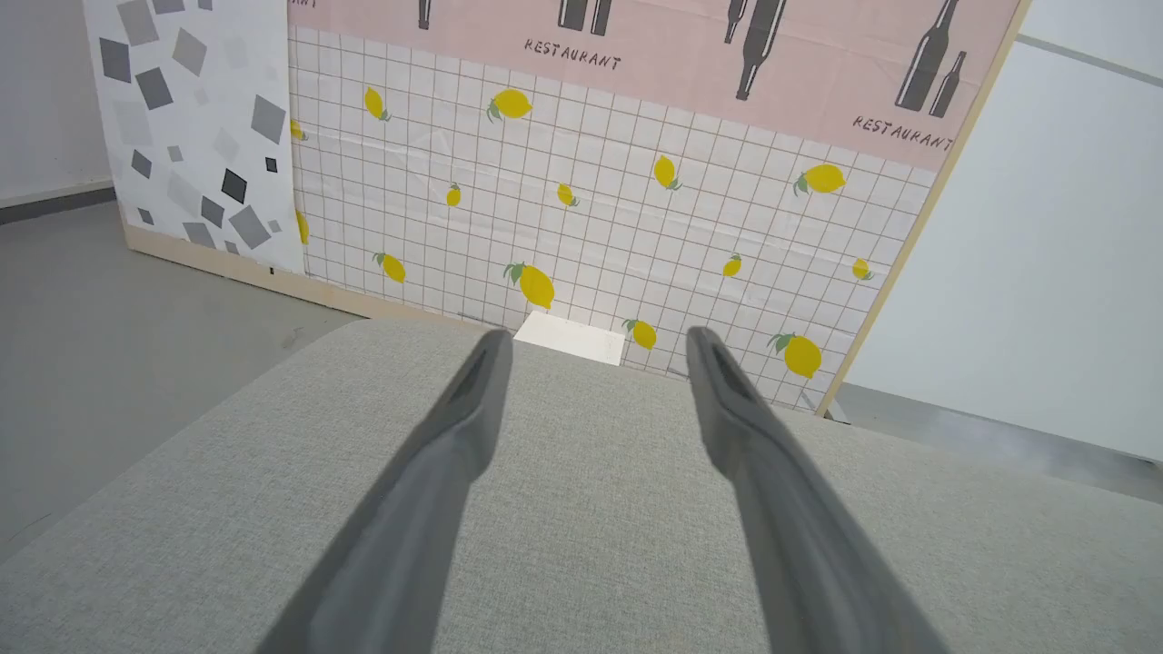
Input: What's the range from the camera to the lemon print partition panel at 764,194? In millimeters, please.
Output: Approximately 828 millimeters.
